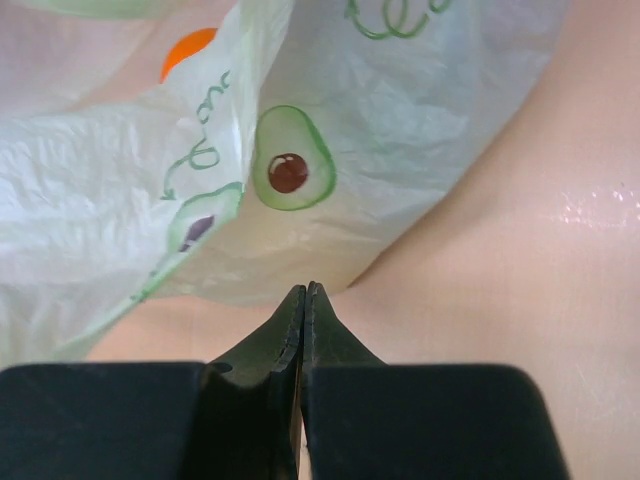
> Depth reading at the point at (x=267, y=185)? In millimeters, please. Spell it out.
one hundred twenty-two millimetres
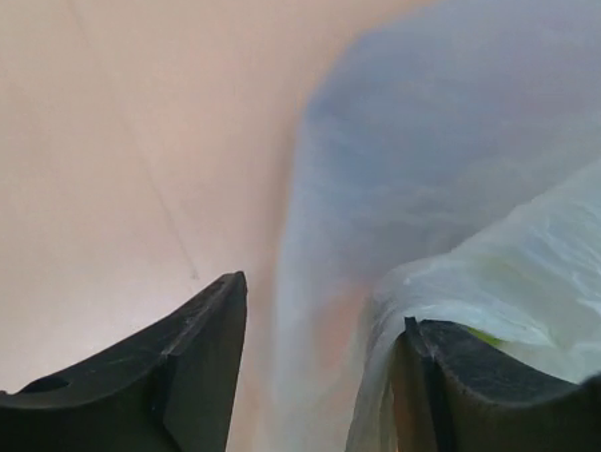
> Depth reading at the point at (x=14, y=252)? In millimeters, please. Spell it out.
three hundred seven millimetres
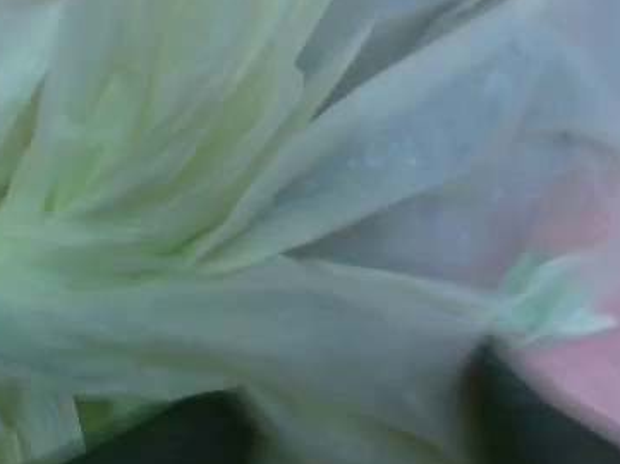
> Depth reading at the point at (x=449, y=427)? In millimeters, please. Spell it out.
one hundred thirty millimetres
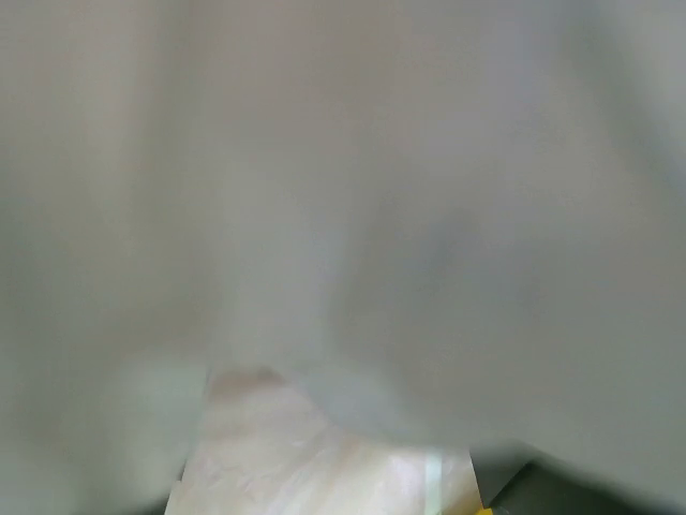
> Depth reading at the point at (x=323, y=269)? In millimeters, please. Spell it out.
one hundred ninety-seven millimetres
